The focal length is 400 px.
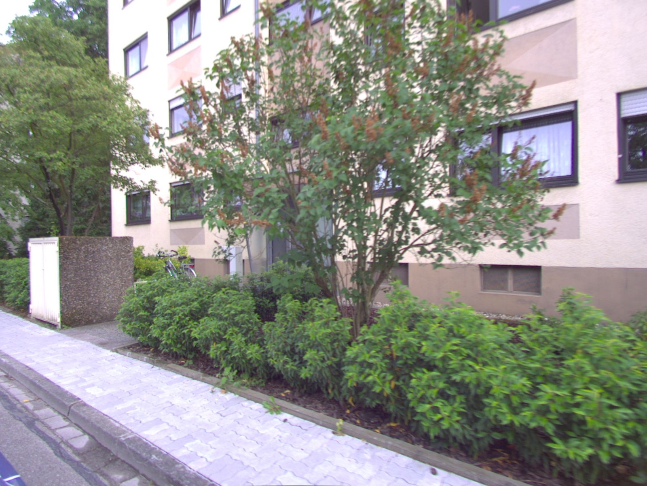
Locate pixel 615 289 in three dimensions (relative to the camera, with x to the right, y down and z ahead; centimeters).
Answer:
(414, 64, 600)

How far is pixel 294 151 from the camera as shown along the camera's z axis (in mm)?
3899

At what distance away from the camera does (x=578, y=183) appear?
627 cm

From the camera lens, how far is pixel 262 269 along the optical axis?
6841 mm

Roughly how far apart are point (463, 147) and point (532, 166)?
1.08 metres

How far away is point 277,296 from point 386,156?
4254 mm

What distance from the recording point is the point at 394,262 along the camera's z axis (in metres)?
4.05

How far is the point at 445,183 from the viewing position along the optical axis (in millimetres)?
3143

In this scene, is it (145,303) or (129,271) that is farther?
(145,303)

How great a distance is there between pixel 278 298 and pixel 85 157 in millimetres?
5183

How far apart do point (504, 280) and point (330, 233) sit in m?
4.30

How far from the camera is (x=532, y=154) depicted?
3.36 metres

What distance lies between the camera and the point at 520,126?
10.9 feet

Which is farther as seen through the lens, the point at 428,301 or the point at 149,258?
the point at 149,258

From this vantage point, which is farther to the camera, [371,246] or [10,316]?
[10,316]

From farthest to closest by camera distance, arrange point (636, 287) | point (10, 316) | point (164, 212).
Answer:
point (164, 212) → point (10, 316) → point (636, 287)

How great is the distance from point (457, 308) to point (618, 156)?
3.24 meters

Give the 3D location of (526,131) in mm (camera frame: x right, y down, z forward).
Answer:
(1626, -874, 3345)

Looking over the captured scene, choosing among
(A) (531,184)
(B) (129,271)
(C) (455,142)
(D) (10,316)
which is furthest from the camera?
(D) (10,316)

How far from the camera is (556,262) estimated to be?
644 centimetres

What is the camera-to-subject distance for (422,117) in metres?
2.56

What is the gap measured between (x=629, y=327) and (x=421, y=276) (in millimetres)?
3460

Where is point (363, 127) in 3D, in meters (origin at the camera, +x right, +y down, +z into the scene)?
(0.27, -0.75, 2.74)
